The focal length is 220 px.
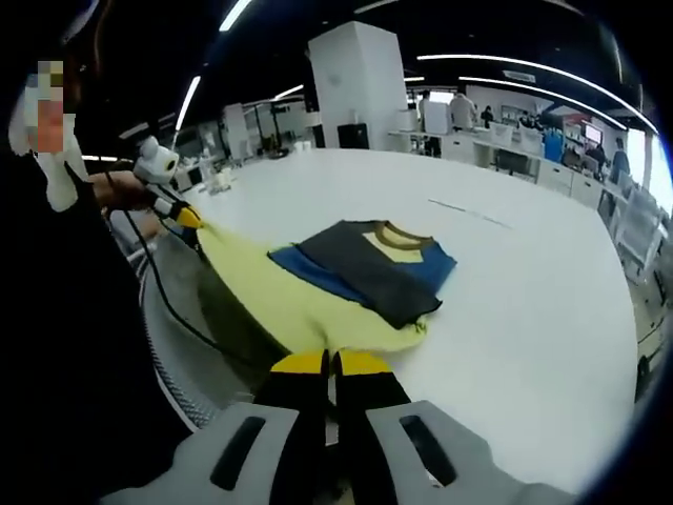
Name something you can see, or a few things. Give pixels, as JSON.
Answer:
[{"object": "black cable", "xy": [168, 305]}]

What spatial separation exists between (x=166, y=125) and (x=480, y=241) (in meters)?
7.007

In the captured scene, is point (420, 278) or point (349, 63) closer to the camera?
point (420, 278)

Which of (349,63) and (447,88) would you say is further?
(447,88)

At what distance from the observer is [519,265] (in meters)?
0.336

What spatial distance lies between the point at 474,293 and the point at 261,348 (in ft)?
1.119

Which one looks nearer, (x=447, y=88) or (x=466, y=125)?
(x=466, y=125)

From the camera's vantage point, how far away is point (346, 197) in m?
0.721

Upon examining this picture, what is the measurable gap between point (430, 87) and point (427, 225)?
6.882m

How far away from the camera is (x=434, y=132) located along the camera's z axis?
6.930 ft

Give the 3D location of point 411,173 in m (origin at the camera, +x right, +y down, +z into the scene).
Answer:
(0.343, -0.347, 0.875)

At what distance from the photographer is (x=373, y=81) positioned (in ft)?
7.731

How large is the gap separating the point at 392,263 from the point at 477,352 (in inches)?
8.82

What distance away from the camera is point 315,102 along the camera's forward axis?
3.119 metres

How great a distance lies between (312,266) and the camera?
0.416 m

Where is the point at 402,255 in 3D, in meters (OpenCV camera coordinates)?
(0.137, 0.003, 0.421)

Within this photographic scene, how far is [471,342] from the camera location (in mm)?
245

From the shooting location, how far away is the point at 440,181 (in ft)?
2.492
